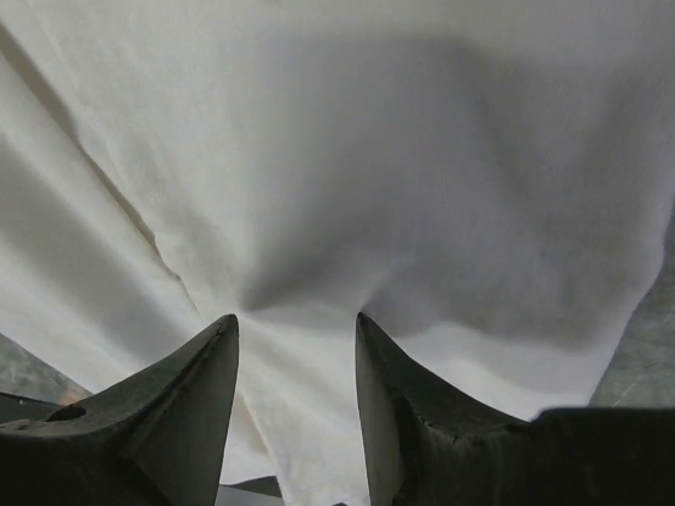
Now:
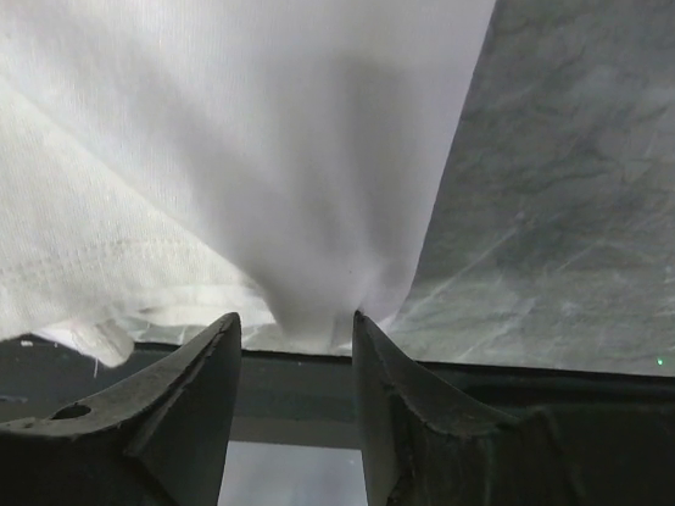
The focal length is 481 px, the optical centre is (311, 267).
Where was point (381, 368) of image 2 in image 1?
on the gripper
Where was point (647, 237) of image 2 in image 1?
hidden
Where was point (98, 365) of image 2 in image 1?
hidden
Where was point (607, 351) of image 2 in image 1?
hidden
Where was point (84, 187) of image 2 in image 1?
hidden
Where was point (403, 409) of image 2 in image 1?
on the gripper
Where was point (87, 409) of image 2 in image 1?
on the gripper
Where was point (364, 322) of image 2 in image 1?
on the gripper
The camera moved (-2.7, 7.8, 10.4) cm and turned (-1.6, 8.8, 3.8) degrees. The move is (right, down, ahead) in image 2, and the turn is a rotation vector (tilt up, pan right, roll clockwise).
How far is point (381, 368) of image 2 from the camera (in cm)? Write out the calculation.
In image 1: it moves with the camera, so can't triangulate
Estimated depth ≈ 9.8 cm
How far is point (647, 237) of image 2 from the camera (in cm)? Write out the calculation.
In image 1: hidden, so can't triangulate
Estimated depth ≈ 13.0 cm
